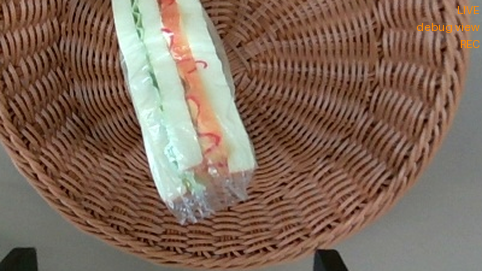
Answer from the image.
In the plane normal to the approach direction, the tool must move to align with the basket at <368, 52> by 4.7 inches right and 2.5 inches up.
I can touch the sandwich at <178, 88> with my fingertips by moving 0.2 inches left, 1.9 inches up and 3.4 inches forward.
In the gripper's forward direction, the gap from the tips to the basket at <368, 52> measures 6.6 inches.
